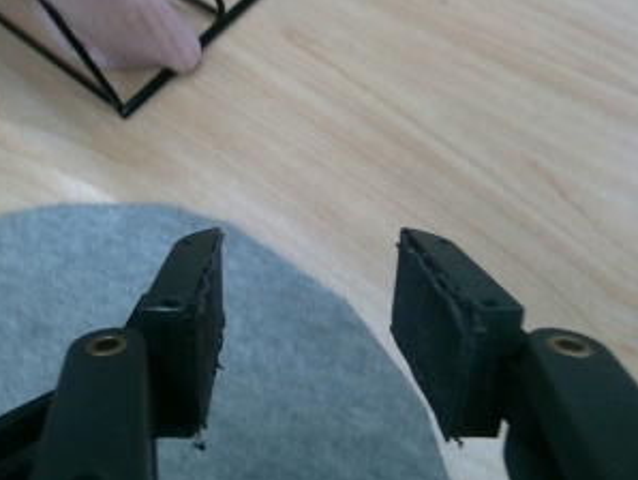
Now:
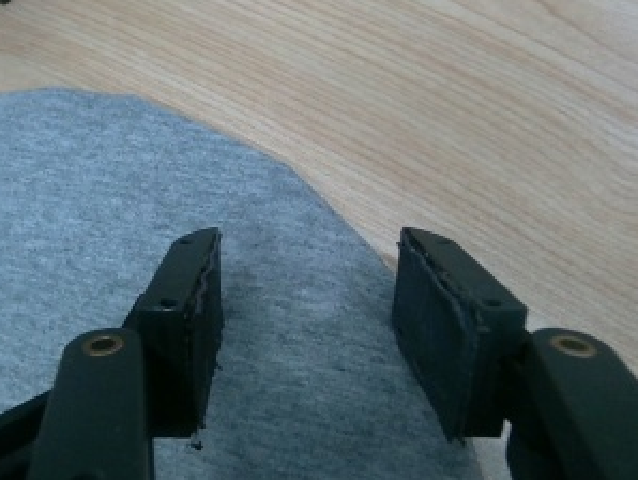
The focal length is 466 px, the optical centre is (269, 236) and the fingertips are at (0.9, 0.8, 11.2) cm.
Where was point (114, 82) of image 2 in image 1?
[212, 205]
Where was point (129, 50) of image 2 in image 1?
[225, 177]
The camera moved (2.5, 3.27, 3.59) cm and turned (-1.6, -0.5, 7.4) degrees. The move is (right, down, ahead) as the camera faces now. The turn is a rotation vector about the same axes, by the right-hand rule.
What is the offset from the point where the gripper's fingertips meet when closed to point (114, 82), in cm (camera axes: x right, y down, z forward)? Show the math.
Match in image 1: (212, 205)
Lens distortion: small
With the camera's turn undone = (212, 205) rotated by (1.6, 0.5, -7.4) degrees = (212, 199)
Disparity in y = 199 - 82 = 117 px
Pixels from centre = 199 - 236 = -37 px
Depth = (focal length * move down - pixels from centre * move ahead) / disparity = (466 * 3.27 - (-37) * 3.59) / 117 = (1523.82 - (-132.83)) / 117 = 1656.65 / 117 = 14.2 cm
Right of the camera = (x - centre x) * depth / focal length = (114 - 269) * 14.2 / 466 = -4.7 cm
Down from the camera = (y - centre y) * depth / focal length = (82 - 236) * 14.2 / 466 = -4.7 cm
From the fingertips = (right, down, depth) - fingertips = (-4.7, -4.7, 14.2) - (0.9, 0.8, 11.2) = (-5.6, -5.5, 3.0) cm
Between the fingers? no
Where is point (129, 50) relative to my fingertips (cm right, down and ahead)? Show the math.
Match in image 1: (225, 177)
Lens distortion: small
With the camera's turn undone = (225, 177) rotated by (1.6, 0.5, -7.4) degrees = (221, 170)
Disparity in y = 170 - 50 = 120 px
Pixels from centre = 170 - 236 = -66 px
Depth = (focal length * move down - pixels from centre * move ahead) / disparity = (466 * 3.27 - (-66) * 3.59) / 120 = (1523.82 - (-236.94)) / 120 = 1760.76 / 120 = 14.7 cm
Right of the camera = (x - centre x) * depth / focal length = (129 - 269) * 14.7 / 466 = -4.4 cm
Down from the camera = (y - centre y) * depth / focal length = (50 - 236) * 14.7 / 466 = -5.9 cm
From the fingertips = (right, down, depth) - fingertips = (-4.4, -5.9, 14.7) - (0.9, 0.8, 11.2) = (-5.3, -6.7, 3.5) cm
Between the fingers? no
